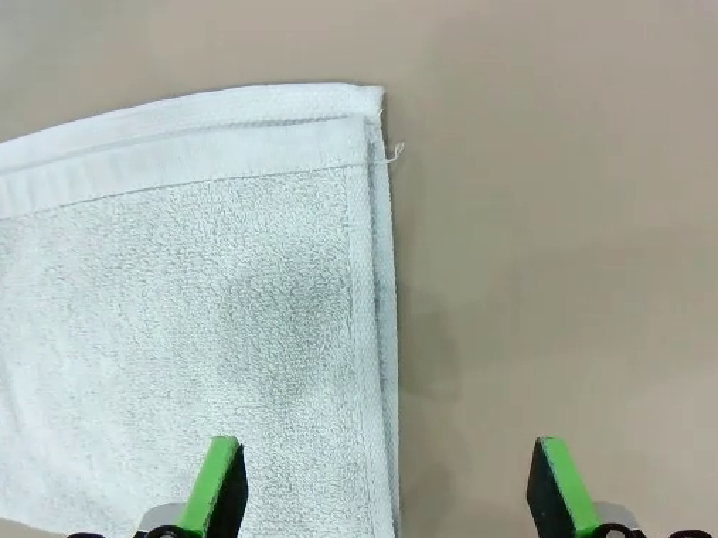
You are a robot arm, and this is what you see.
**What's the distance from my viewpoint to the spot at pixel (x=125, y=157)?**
About 170 millimetres

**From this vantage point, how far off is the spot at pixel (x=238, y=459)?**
About 124 millimetres

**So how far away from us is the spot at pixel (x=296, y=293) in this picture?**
About 173 millimetres

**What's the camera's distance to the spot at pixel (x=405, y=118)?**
About 161 millimetres

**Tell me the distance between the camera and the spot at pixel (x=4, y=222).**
About 180 millimetres

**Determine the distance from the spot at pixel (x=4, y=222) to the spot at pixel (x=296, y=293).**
About 132 millimetres

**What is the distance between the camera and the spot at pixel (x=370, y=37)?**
About 158 millimetres

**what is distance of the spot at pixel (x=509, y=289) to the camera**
About 166 millimetres

